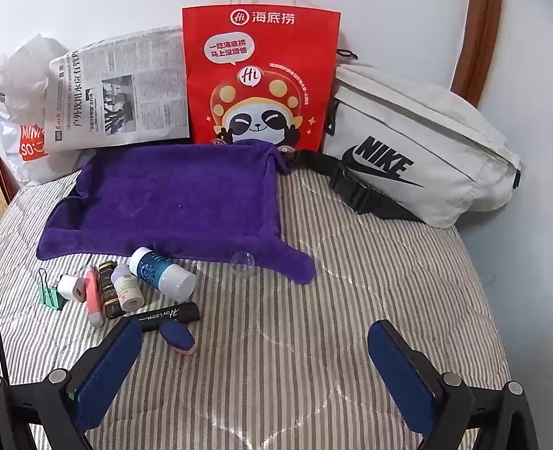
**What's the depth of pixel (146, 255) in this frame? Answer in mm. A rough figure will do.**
267 mm

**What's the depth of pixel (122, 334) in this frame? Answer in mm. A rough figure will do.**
81 mm

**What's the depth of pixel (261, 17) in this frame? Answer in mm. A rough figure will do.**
296 mm

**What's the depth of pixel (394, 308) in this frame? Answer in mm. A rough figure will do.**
283 mm

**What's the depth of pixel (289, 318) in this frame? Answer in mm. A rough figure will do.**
268 mm

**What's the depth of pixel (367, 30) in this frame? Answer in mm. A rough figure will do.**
380 mm

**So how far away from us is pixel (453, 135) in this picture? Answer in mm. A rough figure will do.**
295 mm

